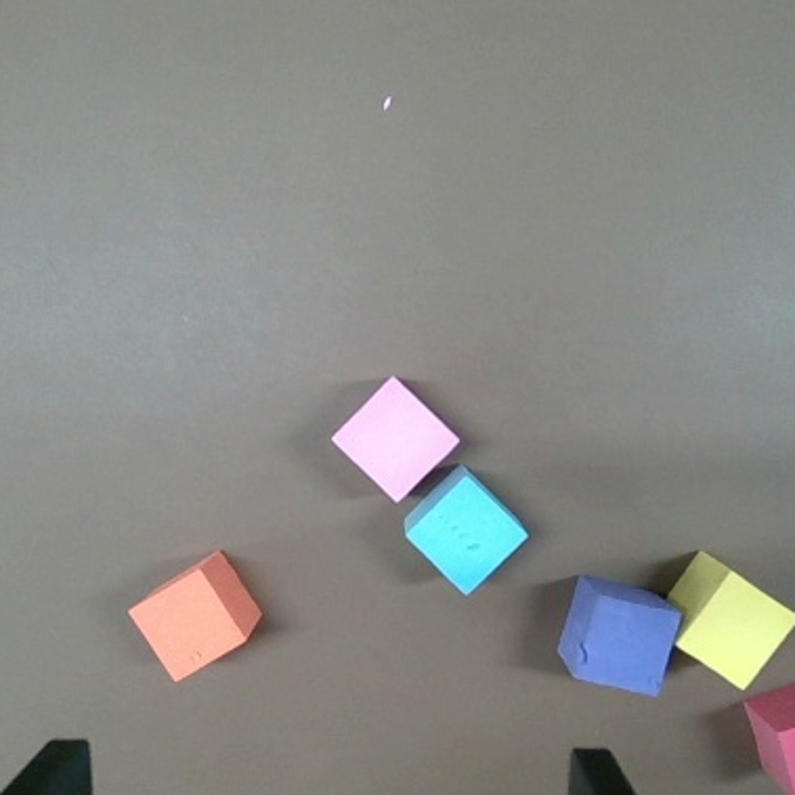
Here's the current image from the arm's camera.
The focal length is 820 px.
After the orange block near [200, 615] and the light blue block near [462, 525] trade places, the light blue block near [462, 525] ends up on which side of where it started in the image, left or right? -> Left
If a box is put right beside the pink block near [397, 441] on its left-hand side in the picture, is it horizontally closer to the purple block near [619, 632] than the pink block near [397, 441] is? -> No
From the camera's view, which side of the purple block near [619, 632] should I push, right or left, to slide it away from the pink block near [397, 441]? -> Left
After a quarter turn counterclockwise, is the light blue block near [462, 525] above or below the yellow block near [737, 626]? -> Below
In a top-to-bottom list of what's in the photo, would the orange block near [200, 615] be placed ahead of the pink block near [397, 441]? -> No
